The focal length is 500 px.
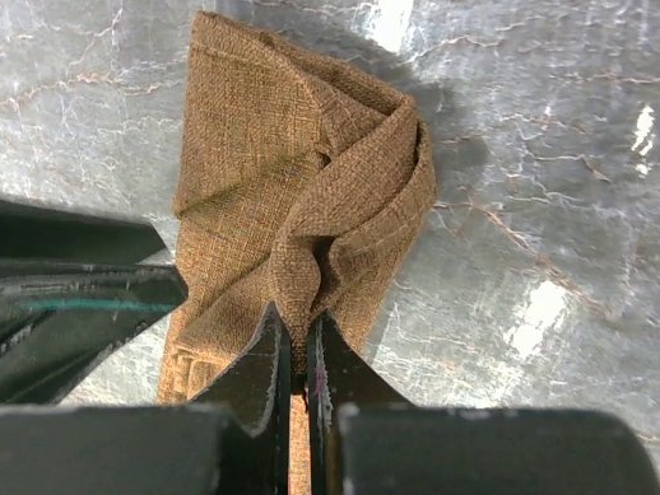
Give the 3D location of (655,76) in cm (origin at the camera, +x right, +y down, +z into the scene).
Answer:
(7.5, -3.9, 11.6)

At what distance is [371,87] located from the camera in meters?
0.137

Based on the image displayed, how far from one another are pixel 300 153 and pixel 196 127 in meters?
0.037

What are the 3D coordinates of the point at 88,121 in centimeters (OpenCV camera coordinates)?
(-10.0, -5.2, 20.1)

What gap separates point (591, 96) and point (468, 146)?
3.2cm

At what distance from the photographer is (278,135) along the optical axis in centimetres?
14.8

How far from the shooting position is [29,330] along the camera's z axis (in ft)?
0.382

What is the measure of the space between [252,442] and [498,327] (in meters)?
0.129

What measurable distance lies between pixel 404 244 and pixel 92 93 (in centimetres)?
14.1

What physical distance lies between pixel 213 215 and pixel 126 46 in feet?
0.234

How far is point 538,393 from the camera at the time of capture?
0.162m

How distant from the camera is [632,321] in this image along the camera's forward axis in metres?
0.140

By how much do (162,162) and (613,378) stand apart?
17.1cm

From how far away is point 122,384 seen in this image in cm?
27.0

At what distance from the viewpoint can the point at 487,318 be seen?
15.9cm

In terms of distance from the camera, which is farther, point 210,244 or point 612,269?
point 210,244

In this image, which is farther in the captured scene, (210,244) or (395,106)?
(210,244)

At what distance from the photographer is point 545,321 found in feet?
0.496

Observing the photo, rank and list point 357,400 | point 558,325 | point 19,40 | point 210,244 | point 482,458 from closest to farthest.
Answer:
point 482,458 < point 357,400 < point 558,325 < point 210,244 < point 19,40

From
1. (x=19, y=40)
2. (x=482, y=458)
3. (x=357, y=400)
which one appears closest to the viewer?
(x=482, y=458)

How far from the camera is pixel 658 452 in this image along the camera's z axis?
0.502 ft

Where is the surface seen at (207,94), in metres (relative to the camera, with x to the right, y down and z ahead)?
(-0.038, -0.047, 0.151)

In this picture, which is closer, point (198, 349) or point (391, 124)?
point (391, 124)
